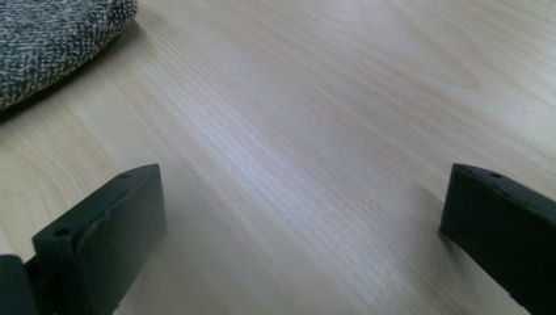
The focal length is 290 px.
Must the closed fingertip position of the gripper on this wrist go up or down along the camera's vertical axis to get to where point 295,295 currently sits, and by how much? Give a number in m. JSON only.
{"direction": "down", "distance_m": 0.037}

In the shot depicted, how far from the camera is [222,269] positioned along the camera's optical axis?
0.093 m

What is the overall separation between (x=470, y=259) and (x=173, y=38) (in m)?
0.152

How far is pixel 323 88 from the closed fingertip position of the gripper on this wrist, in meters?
0.039

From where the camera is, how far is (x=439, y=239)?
0.314 feet

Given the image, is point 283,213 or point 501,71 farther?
point 501,71

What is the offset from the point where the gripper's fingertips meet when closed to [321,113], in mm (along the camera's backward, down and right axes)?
(-6, -25, 10)

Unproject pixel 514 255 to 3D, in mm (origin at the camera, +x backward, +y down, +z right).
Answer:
(-65, 23, 55)

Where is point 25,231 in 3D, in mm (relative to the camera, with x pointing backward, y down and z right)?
(-99, 26, -88)

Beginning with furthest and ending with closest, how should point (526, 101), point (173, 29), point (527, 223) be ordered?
point (173, 29), point (526, 101), point (527, 223)

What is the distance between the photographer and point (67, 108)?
12.1cm

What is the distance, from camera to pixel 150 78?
0.127 m

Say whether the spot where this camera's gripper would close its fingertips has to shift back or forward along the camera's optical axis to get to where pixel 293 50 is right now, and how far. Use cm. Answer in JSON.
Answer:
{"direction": "forward", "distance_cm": 2.1}

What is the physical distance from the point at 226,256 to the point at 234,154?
0.038 meters

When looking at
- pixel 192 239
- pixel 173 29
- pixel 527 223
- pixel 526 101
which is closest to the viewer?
pixel 527 223

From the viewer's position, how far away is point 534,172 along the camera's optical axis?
0.105m

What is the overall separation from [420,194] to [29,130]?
0.510 ft

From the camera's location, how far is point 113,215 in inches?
2.36

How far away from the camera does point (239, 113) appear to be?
11.9cm

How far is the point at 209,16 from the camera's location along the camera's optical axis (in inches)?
5.70

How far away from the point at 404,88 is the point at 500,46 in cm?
5.6

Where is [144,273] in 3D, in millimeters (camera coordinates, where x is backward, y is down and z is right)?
(-93, 38, -43)

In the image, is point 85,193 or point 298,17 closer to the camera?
point 85,193

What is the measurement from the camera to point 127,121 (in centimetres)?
11.8

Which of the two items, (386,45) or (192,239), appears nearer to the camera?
(192,239)

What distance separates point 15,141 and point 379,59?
158 millimetres

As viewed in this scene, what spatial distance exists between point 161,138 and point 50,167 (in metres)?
0.043
